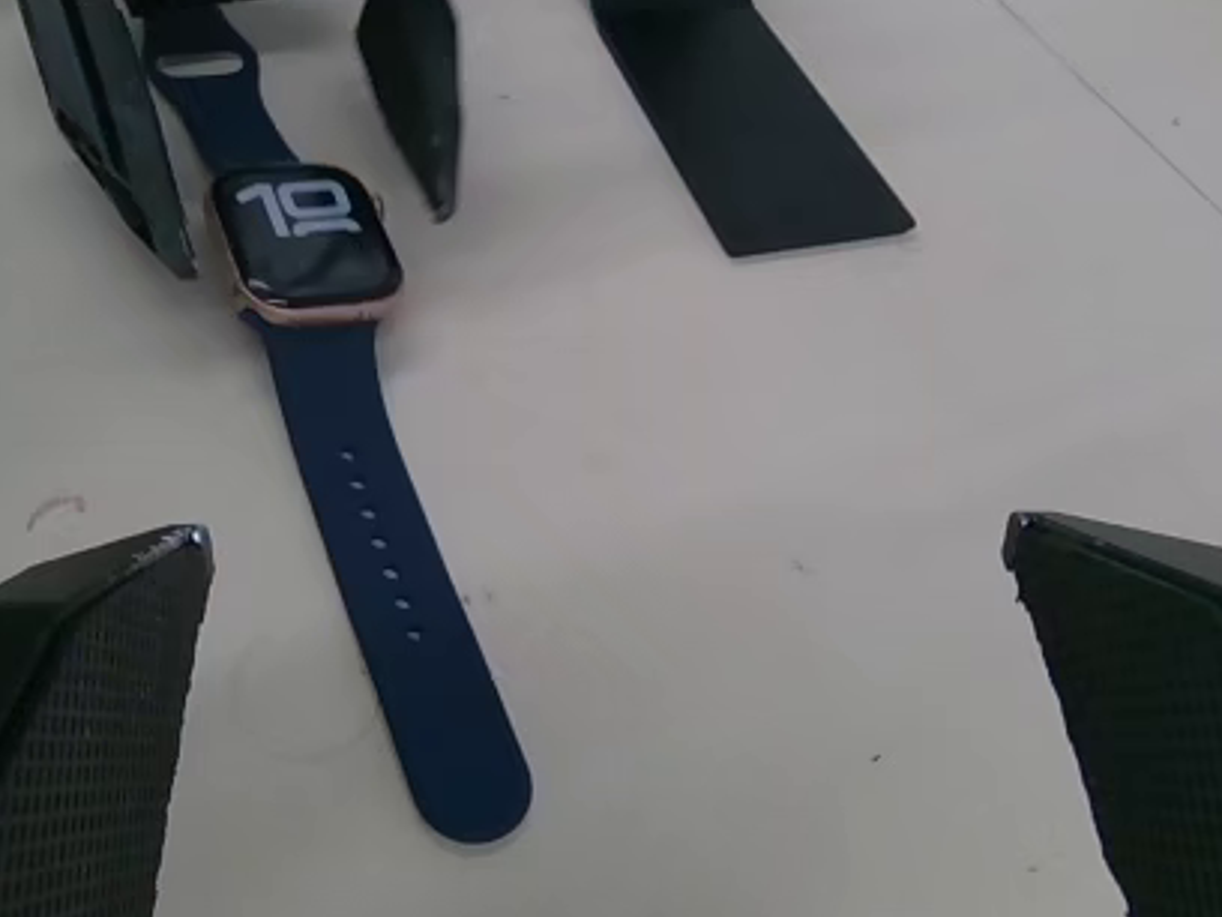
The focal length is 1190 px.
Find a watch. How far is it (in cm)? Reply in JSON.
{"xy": [306, 247], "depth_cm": 23.7}
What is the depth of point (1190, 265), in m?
0.314
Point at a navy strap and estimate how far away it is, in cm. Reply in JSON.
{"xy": [462, 756], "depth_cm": 19.5}
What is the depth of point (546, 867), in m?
0.187
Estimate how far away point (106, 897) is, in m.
0.077
